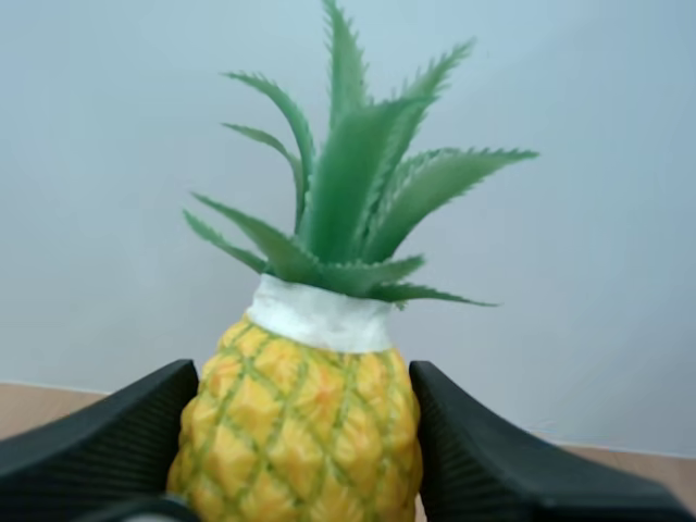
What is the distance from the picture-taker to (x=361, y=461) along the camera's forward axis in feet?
0.275

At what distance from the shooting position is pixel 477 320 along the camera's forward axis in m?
0.362

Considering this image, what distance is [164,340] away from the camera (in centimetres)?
42.3

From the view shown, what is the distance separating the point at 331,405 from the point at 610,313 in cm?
33.6

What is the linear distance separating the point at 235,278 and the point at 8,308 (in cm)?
25.3

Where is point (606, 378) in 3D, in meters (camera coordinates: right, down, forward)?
(0.236, 0.105, 0.385)

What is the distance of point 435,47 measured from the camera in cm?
24.9

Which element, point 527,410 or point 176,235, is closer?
point 176,235

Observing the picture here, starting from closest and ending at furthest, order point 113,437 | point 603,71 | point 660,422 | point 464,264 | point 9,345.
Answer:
point 113,437, point 603,71, point 464,264, point 660,422, point 9,345

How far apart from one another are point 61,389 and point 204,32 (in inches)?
17.59

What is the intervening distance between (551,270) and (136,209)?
0.332 meters

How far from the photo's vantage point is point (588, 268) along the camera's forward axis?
1.052ft

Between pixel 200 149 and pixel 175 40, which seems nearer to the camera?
pixel 175 40

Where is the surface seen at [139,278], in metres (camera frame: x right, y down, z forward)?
(-0.190, 0.012, 0.379)

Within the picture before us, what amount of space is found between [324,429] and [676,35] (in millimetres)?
286

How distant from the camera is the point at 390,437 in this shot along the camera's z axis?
0.090 meters

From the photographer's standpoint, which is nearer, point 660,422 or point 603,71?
point 603,71

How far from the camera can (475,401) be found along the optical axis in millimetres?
94

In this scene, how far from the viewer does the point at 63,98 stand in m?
0.292

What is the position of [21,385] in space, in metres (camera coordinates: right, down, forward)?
(-0.388, 0.142, 0.491)

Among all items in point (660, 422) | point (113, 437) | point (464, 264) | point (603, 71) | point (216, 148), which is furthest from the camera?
point (660, 422)

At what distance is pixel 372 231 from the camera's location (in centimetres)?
9.5

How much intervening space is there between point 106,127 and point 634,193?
0.372 m
